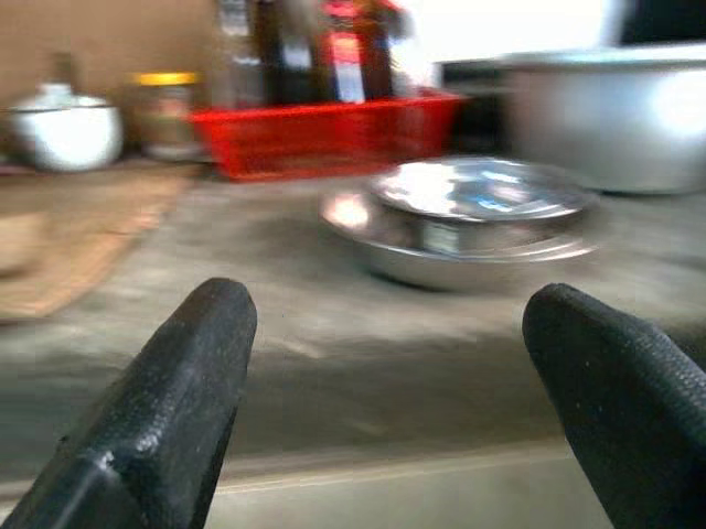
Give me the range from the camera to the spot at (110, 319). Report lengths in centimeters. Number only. 26.6
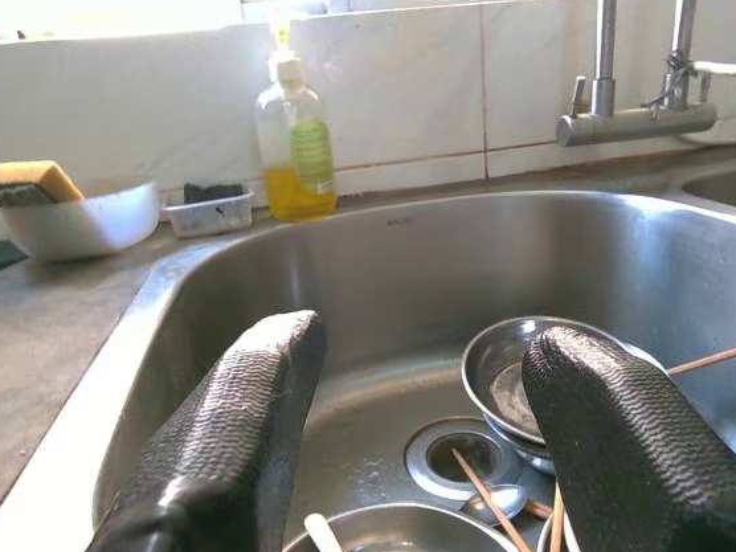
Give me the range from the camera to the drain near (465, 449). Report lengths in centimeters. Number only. 51.1
